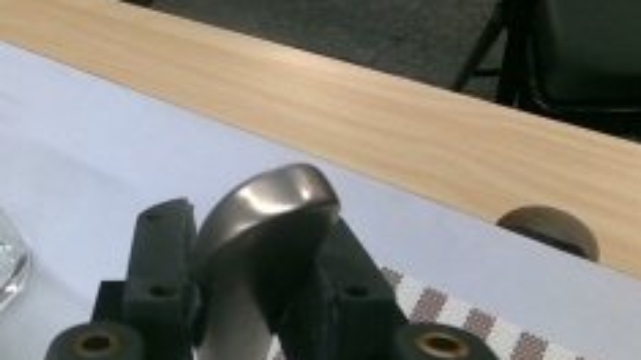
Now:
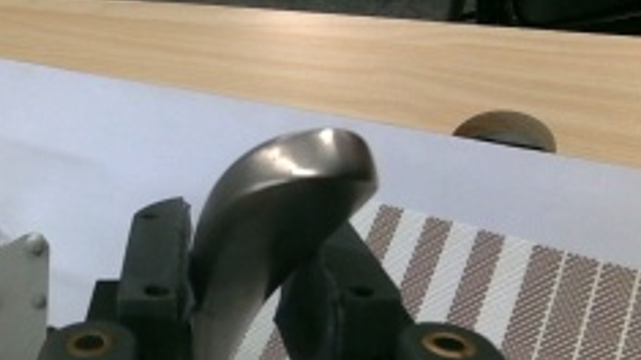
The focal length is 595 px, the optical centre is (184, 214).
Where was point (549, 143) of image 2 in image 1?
[591, 248]
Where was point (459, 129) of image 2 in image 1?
[503, 217]
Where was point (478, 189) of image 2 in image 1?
[522, 287]
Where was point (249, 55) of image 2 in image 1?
[295, 100]
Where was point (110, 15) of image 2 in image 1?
[153, 28]
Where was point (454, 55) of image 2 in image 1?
[503, 140]
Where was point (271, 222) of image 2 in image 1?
moved
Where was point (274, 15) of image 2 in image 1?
[324, 62]
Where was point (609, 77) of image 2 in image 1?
out of view
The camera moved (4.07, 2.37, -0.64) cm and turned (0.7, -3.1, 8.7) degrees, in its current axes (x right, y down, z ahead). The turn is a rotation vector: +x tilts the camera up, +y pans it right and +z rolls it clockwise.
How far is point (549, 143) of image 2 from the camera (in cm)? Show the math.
Match in image 1: (591, 248)
Lens distortion: small
Without the rotation = (591, 248) rotated by (-0.7, 3.1, -8.7) degrees = (641, 190)
Shift in x = 641 - 549 = 92 px
Pixels from centre = 641 - 184 = 457 px
Depth = (focal length × move right - pixels from centre × move ahead) / shift = (595 × 4.07 - 457 × (-0.64)) / 92 = (2421.65 - (-292.48)) / 92 = 2714.13 / 92 = 29.5 cm
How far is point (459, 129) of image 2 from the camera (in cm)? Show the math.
Match in image 1: (503, 217)
Lens distortion: small
Without the rotation = (503, 217) rotated by (-0.7, 3.1, -8.7) degrees = (543, 172)
Shift in x = 543 - 459 = 84 px
Pixels from centre = 543 - 184 = 359 px
Depth = (focal length × move right - pixels from centre × move ahead) / shift = (595 × 4.07 - 359 × (-0.64)) / 84 = (2421.65 - (-229.76)) / 84 = 2651.41 / 84 = 31.6 cm
